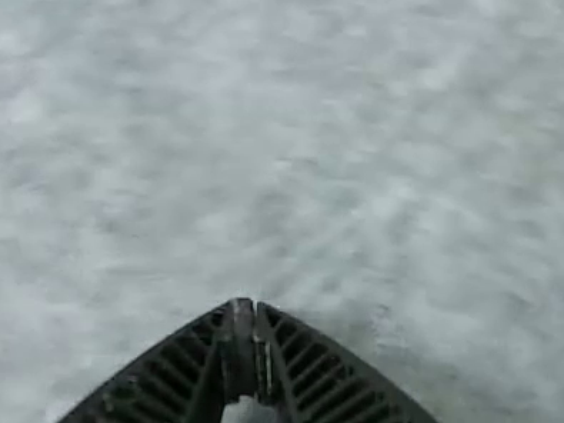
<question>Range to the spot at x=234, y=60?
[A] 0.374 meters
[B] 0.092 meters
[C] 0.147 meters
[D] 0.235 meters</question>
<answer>C</answer>
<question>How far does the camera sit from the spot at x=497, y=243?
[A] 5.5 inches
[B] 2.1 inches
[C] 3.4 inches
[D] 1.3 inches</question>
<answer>A</answer>
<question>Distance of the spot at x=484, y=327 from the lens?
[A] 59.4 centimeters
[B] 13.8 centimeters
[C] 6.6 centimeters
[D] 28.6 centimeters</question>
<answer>B</answer>
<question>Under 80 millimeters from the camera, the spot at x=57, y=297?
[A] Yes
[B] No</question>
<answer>B</answer>
